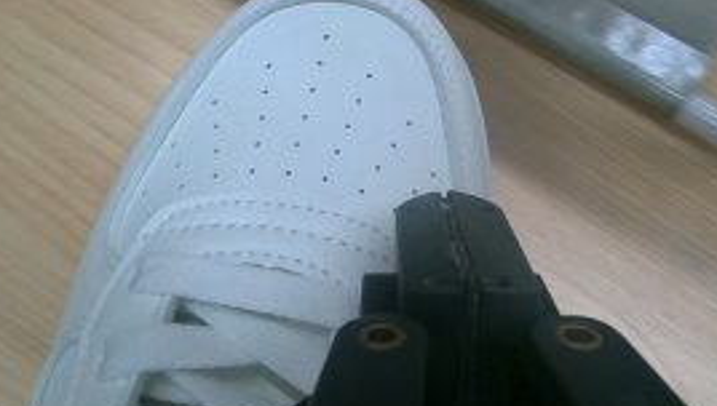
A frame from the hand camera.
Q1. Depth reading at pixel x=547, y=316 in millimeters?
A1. 76

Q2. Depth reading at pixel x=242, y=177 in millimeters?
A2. 135

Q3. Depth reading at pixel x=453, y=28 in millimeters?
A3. 201

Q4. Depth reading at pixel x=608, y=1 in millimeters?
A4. 198

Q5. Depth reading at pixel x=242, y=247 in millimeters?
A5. 115

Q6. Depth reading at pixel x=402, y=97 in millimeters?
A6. 148

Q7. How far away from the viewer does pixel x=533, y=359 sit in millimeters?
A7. 70

